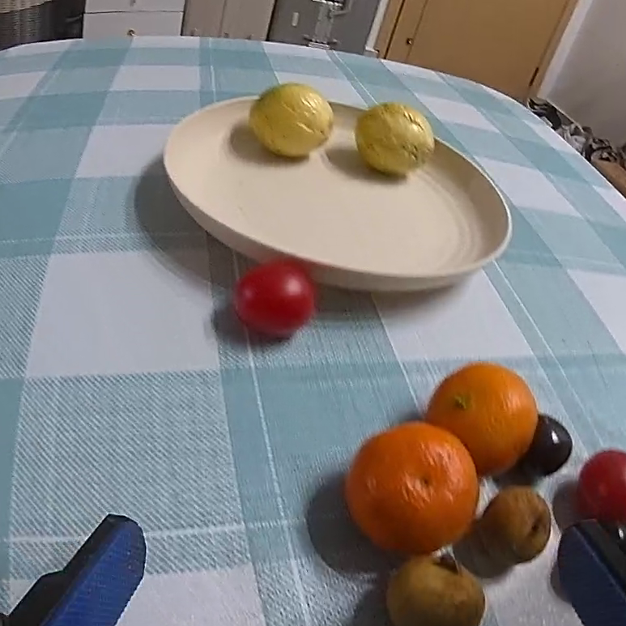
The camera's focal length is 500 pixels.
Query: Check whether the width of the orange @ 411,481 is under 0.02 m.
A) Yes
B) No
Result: B) No
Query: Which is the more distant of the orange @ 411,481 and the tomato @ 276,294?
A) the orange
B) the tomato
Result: B) the tomato
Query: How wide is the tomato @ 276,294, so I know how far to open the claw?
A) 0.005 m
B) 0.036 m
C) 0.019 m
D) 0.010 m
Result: B) 0.036 m
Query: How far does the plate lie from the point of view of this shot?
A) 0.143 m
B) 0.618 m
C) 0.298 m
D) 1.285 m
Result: C) 0.298 m
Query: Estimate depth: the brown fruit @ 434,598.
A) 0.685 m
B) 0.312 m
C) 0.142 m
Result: C) 0.142 m
